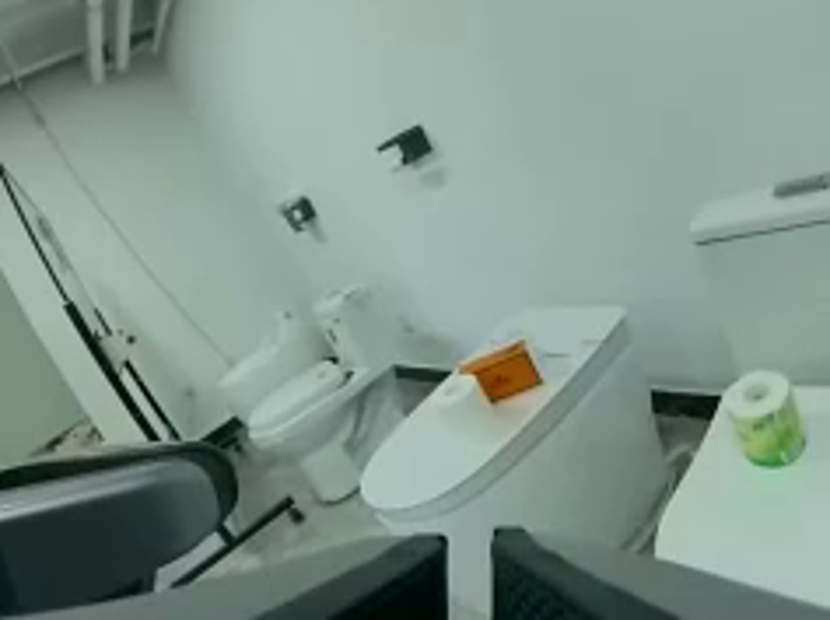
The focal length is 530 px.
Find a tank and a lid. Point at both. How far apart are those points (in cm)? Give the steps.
Tank: pixel (828, 271), depth ≈ 67.4 cm
Lid: pixel (460, 439), depth ≈ 100.7 cm
Difference in the image plane ≈ 62.5 cm
Depth difference = 100.7 − 67.4 = 33.3 cm
Straight-line distance = √(difference in the image plane² + depth difference²) = √(62.5² + 33.3²) = 70.8 cm
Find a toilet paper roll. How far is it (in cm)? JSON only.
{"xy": [765, 415], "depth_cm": 63.0}
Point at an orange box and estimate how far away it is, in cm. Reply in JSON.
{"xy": [509, 373], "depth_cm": 106.9}
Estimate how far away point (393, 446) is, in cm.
112.0
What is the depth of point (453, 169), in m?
1.717
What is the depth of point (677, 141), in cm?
113.0
